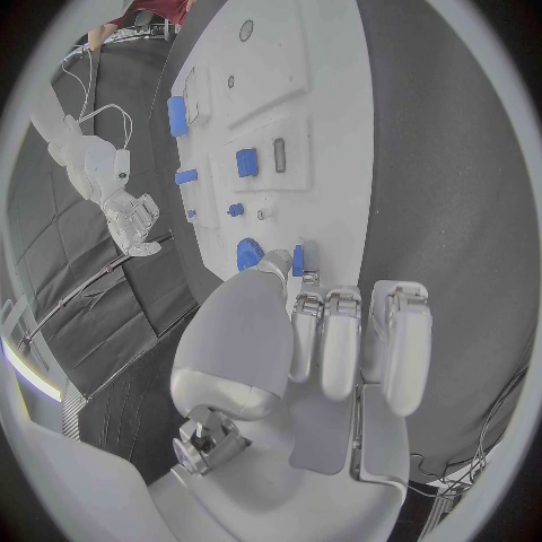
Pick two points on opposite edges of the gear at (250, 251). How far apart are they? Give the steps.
Physical span ≈ 3.5 cm
Edges: (236, 257), (261, 247)
Span in pixels = sqrt((261 - 236)^2 + (257 - 247)^2) = 27 px
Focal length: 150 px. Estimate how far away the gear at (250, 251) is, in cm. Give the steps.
Depth = focal length * physical span / span in pixels = 150 * 3.5 / 27 = 19.4 cm
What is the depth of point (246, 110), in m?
0.122
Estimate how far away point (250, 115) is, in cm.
12.5
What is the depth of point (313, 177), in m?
0.118
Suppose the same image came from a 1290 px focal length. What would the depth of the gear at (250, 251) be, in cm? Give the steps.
Depth = focal length * physical span / span in pixels = 1290 * 3.5 / 27 = 167.2 cm
